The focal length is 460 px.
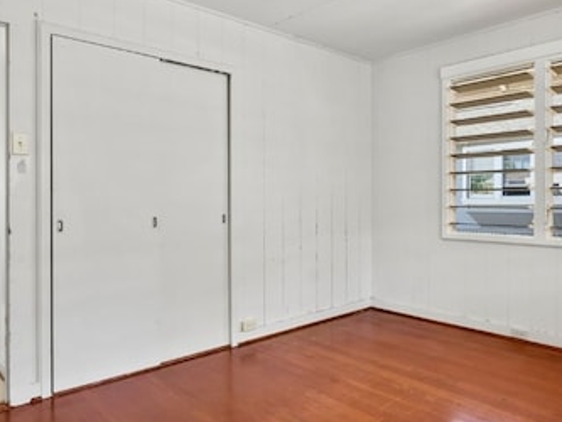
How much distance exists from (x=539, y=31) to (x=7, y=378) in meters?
4.22

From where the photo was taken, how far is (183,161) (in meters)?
3.53

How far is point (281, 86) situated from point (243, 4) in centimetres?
80

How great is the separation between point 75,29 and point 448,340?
3.43 metres

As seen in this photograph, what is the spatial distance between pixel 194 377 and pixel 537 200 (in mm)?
2786

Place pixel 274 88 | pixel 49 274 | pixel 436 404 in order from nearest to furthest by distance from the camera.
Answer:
pixel 436 404 < pixel 49 274 < pixel 274 88

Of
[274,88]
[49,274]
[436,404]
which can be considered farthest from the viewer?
[274,88]

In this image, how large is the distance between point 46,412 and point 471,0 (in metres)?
3.73

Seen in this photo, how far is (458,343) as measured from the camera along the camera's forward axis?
139 inches

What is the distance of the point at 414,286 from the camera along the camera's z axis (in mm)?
4361

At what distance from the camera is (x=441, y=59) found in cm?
405

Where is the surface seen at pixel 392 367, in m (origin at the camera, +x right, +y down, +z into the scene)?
(0.79, 1.08, 3.14)

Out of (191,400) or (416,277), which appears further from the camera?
(416,277)

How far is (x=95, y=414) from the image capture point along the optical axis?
2.75m

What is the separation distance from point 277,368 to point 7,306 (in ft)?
5.39

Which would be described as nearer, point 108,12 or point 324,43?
point 108,12

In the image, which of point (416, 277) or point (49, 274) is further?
point (416, 277)

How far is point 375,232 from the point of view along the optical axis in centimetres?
477

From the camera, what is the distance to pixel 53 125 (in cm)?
302

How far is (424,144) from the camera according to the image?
4.24 meters

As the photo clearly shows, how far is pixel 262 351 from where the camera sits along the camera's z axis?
364cm

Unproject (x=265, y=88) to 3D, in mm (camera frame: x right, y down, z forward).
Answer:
(-94, -1033, 3975)

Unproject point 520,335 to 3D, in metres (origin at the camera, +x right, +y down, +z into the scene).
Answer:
(1.92, 0.99, 3.45)
